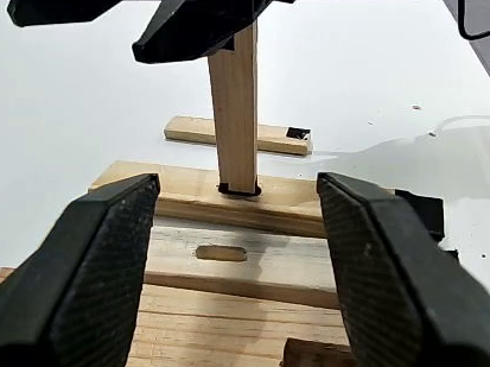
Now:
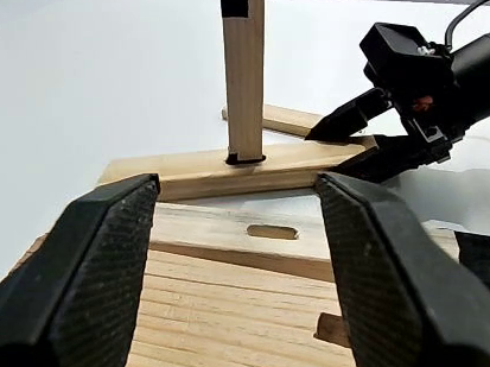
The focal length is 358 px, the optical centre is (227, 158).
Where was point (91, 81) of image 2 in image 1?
[16, 108]
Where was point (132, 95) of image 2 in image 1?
[64, 119]
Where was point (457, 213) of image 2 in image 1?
hidden
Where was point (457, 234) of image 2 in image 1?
hidden
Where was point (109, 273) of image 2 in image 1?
on the gripper
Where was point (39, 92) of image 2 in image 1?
out of view
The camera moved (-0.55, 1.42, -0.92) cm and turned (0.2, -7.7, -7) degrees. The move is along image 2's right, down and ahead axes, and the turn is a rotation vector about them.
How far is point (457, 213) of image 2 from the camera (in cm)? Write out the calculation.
Same point in image 1: hidden, so can't triangulate
Depth ≈ 25.0 cm
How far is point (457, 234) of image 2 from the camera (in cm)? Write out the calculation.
Same point in image 1: hidden, so can't triangulate
Depth ≈ 22.3 cm
